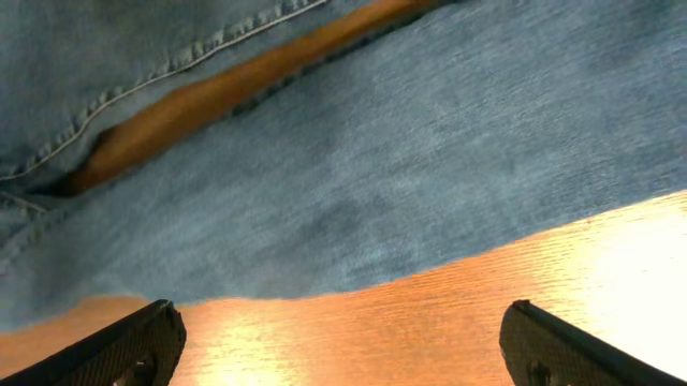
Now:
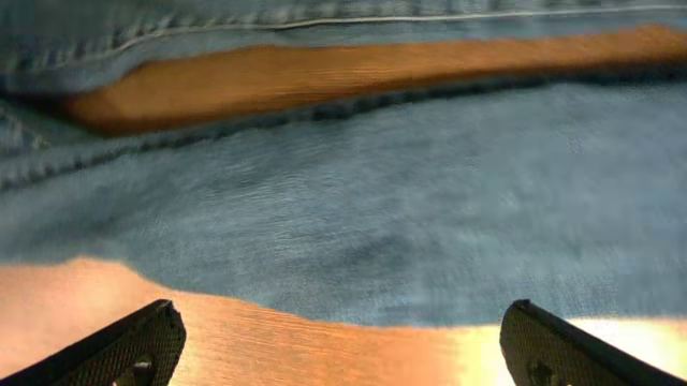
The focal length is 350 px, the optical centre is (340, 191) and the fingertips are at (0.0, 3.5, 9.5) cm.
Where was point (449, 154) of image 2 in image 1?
[357, 112]
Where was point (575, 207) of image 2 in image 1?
[497, 123]
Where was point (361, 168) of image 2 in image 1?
[286, 148]
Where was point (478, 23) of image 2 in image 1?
out of view
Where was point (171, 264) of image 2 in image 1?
[162, 282]
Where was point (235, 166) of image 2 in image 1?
[179, 178]
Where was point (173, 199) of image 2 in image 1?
[140, 222]
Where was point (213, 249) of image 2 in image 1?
[192, 258]
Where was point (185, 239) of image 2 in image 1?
[164, 255]
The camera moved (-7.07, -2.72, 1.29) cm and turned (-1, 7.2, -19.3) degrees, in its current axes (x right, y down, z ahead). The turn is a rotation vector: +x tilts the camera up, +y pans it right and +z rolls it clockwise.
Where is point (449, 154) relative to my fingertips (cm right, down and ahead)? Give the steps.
In image 1: (357, 112)
Lens distortion: small
With the camera's turn undone = (357, 112) rotated by (1, -7.2, 19.3) degrees = (340, 109)
Parallax in x = 340 - 449 = -109 px
Pixels from centre = 340 - 340 = 0 px
Depth = (focal length * move right - pixels from centre * move ahead) / parallax = (350 * (-7.07) - 0 * 1.29) / (-109) = (-2474.5 - 0) / (-109) = -2474.5 / (-109) = 22.7 cm
Right of the camera = (x - centre x) * depth / focal length = (449 - 340) * 22.7 / 350 = 7.1 cm
Down from the camera = (y - centre y) * depth / focal length = (154 - 191) * 22.7 / 350 = -2.4 cm
From the fingertips = (right, down, depth) - fingertips = (7.1, -2.4, 22.7) - (0.0, 3.5, 9.5) = (7.1, -5.9, 13.2) cm
If I closed now, would that point be between the fingertips? no
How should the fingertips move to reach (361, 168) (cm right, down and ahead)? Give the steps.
In image 1: (286, 148)
Lens distortion: small
With the camera's turn undone = (286, 148) rotated by (1, -7.2, 19.3) degrees = (259, 117)
Parallax in x = 259 - 361 = -102 px
Pixels from centre = 259 - 340 = -81 px
Depth = (focal length * move right - pixels from centre * move ahead) / parallax = (350 * (-7.07) - (-81) * 1.29) / (-102) = (-2474.5 - (-104.49)) / (-102) = -2370.01 / (-102) = 23.2 cm
Right of the camera = (x - centre x) * depth / focal length = (361 - 340) * 23.2 / 350 = 1.4 cm
Down from the camera = (y - centre y) * depth / focal length = (168 - 191) * 23.2 / 350 = -1.5 cm
From the fingertips = (right, down, depth) - fingertips = (1.4, -1.5, 23.2) - (0.0, 3.5, 9.5) = (1.4, -5.0, 13.7) cm
If I closed now, would that point be between the fingertips? no
